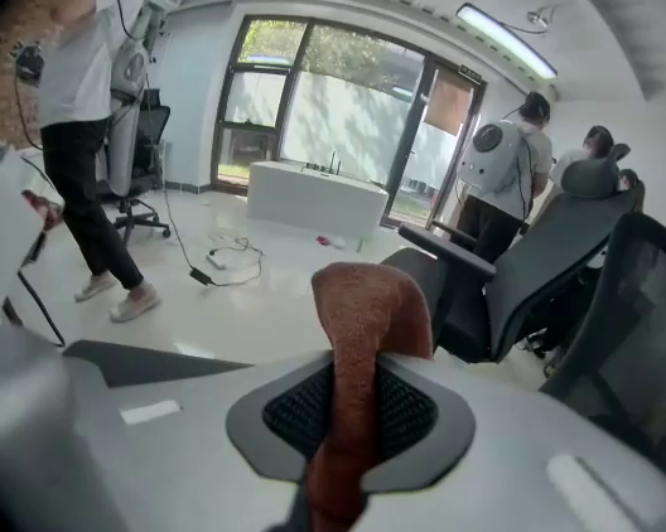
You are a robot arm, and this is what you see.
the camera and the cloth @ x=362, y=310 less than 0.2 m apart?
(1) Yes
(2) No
(1)
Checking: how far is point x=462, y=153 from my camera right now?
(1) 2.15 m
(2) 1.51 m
(1)
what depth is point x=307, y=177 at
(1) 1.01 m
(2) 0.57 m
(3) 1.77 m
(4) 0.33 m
(3)
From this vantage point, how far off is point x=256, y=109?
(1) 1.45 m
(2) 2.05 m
(2)
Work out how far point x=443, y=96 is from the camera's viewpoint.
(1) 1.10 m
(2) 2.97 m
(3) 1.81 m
(3)
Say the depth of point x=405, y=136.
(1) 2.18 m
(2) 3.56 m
(1)
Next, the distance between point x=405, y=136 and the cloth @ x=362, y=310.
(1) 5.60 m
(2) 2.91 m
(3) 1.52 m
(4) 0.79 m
(2)
